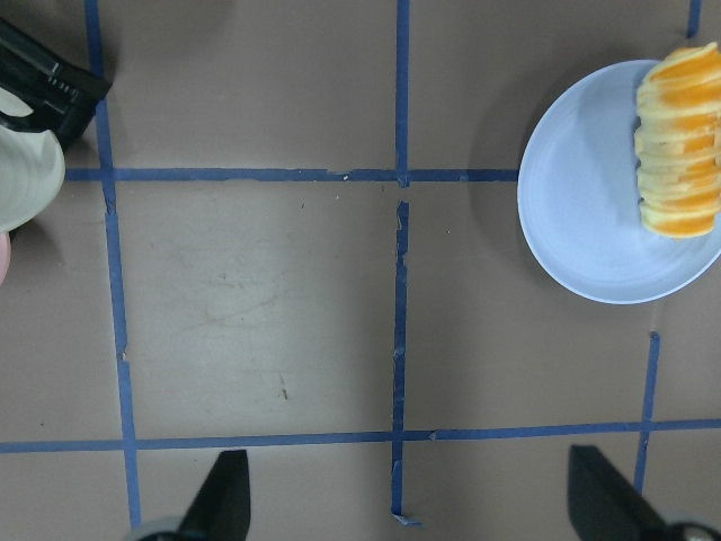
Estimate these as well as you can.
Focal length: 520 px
**What distance is point (202, 49) from the camera at? Reply in plain English.**
It's 406 mm away.

**Kindly provide the distance between point (287, 324) and point (202, 49). Reply in plain English.**
About 232 mm.

**Straight-line distance, point (121, 32) to point (517, 324)? Reply in plain English.**
The distance is about 405 mm.

**What's the distance between point (301, 418) and point (62, 202)? Reply in plain English.**
Just about 271 mm.

**From where this photo was taken, how far away is point (121, 32)? Reply in plain English.**
399 mm or so.

**depth of point (301, 418)
Reply in plain English.**
Estimated at 474 mm.

**I need to know: is point (62, 202) over 230 mm from the camera? (yes/no)**
yes

**Tell me the distance from the viewpoint to point (517, 324). Reply in plain English.**
Somewhere near 472 mm.

